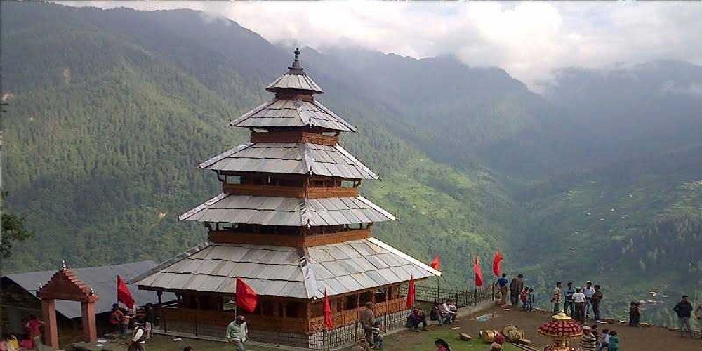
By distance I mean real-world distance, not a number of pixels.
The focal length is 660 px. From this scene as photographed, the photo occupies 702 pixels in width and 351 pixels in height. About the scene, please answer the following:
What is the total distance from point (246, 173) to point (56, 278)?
9.16 meters

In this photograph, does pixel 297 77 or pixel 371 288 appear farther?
pixel 297 77

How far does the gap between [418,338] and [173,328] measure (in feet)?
34.7

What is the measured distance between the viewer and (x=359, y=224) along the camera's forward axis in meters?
34.1

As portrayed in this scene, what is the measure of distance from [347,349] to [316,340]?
1.30 meters

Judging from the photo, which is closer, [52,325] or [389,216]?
[52,325]

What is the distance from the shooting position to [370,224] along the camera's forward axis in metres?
32.9

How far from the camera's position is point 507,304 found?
35750mm

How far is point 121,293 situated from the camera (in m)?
28.1

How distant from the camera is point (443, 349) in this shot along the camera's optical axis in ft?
62.8

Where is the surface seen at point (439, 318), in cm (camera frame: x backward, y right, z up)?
(-3009, 404, -649)

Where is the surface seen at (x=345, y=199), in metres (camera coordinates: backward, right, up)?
(-31.73, -0.25, -1.16)

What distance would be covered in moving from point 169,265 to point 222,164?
16.9 ft

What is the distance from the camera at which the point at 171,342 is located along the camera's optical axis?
26922 mm

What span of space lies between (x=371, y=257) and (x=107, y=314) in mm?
12358

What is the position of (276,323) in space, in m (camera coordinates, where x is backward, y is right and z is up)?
(-26.88, -3.01, -6.03)

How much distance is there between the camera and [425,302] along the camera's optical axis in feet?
117

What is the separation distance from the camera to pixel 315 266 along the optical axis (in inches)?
1087

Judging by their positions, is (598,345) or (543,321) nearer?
(598,345)

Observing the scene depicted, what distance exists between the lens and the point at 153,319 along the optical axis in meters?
29.2

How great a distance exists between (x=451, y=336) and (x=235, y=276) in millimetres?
9416
